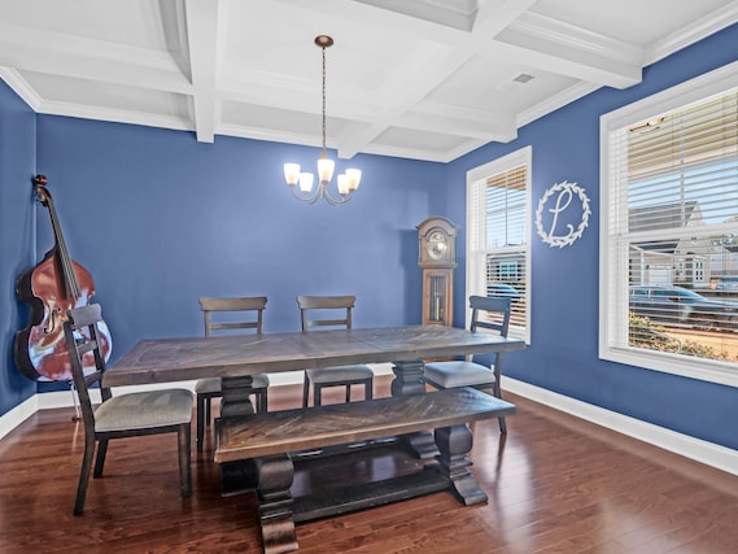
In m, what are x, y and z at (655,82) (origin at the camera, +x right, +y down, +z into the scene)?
(1.96, -1.33, 2.84)

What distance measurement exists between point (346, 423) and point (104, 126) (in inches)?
142

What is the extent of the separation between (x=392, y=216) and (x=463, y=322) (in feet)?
5.04

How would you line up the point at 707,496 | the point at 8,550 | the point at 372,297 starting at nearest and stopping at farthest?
the point at 8,550
the point at 707,496
the point at 372,297

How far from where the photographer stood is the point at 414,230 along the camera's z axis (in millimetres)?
5049

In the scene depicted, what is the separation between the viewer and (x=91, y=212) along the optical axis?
12.3 ft

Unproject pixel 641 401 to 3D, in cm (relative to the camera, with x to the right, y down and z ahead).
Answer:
(192, 88, 293)

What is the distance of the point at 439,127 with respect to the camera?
3.83 meters

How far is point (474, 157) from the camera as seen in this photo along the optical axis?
471 cm

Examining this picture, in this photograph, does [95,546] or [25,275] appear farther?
[25,275]

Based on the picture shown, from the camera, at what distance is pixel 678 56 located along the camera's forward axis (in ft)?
8.81

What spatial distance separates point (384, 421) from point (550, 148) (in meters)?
2.92

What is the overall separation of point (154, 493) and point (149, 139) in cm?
318

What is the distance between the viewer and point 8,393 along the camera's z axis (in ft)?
10.0

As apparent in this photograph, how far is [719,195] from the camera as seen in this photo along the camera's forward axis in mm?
2531

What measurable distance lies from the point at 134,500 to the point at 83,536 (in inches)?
11.9

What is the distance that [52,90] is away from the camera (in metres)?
3.34

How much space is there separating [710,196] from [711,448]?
154 cm

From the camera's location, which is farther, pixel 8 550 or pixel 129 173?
pixel 129 173

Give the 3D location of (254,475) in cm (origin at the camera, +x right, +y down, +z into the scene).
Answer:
(-62, 108, 224)

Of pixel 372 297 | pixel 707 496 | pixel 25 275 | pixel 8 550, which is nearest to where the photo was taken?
pixel 8 550

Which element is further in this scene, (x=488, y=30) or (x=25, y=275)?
(x=25, y=275)

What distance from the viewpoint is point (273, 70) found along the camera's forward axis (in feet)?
10.1
